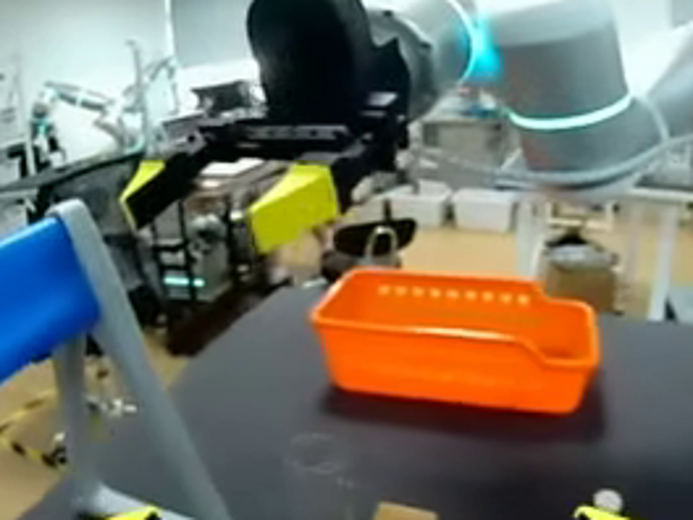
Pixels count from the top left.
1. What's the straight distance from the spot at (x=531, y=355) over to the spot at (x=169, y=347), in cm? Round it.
215 centimeters.
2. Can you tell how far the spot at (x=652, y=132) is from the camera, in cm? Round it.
38 centimeters.
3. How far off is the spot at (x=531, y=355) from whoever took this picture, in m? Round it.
0.50 meters.
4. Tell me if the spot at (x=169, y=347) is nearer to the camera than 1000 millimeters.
No.
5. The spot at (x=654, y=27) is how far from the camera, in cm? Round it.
427 centimeters.
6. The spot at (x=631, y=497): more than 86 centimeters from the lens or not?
No.
